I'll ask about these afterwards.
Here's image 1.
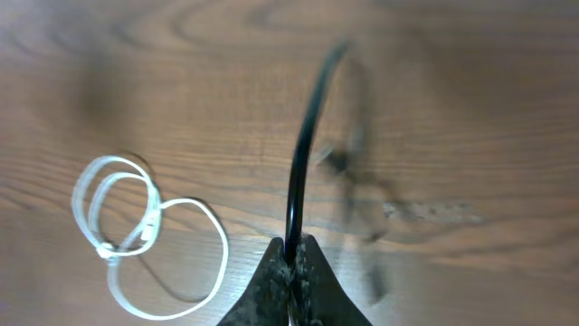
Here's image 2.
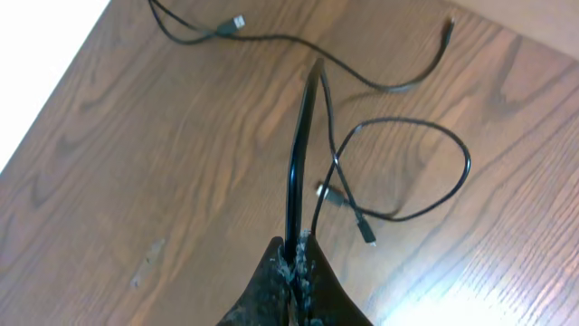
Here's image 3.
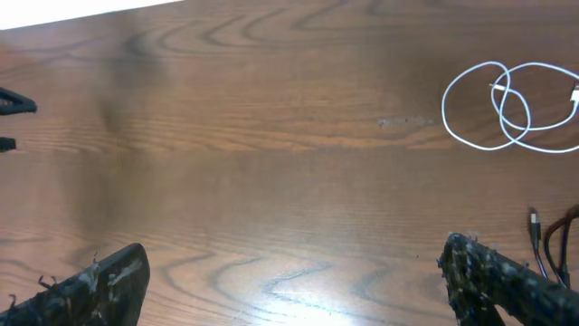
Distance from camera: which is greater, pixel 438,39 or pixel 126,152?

Pixel 126,152 is the more distant one.

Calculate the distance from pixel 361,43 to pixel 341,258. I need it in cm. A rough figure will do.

Estimated: 37 centimeters.

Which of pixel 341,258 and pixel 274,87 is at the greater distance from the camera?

That would be pixel 274,87.

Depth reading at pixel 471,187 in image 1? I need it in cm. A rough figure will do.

Somewhere near 26 centimeters.

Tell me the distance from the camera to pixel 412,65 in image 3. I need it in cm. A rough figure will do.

About 48 centimeters from the camera.

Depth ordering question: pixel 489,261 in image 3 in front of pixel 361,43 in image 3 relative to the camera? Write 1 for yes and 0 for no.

1

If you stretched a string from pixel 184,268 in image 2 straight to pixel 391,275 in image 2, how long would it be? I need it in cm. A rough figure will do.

Around 27 centimeters.

